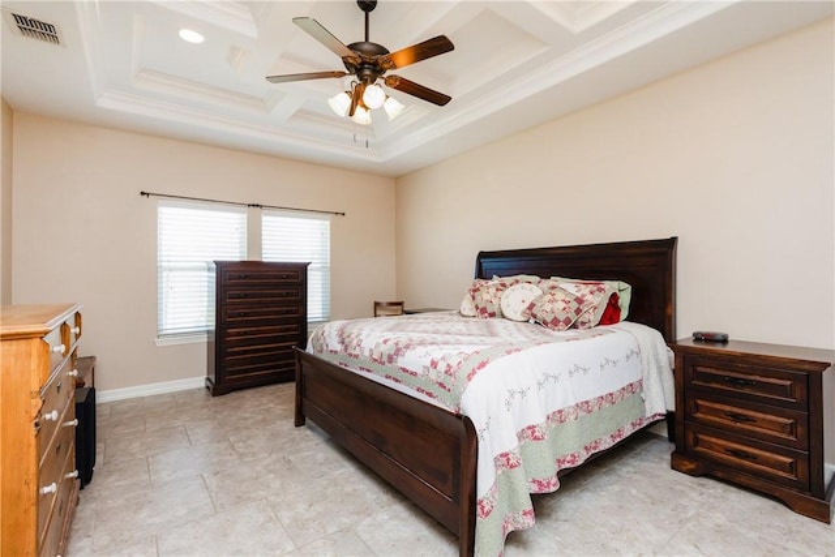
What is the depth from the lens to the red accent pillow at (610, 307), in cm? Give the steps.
Edge pixels: (616, 292), (603, 325)
Physical span parallel to the image plane ≈ 26.6 cm
Span in the image = sqrt((616 - 603)^2 + (325 - 292)^2) = 35 px
Focal length ≈ 400 px
Distance = focal length * physical span / span in the image = 400 * 26.6 / 35 = 304.0 cm
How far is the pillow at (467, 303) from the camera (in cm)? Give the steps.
Edge pixels: (468, 290), (468, 316)
Physical span parallel to the image plane ≈ 23.9 cm
Span in the image = 316 - 290 = 26 px
Distance = focal length * physical span / span in the image = 400 * 23.9 / 26 = 367.7 cm
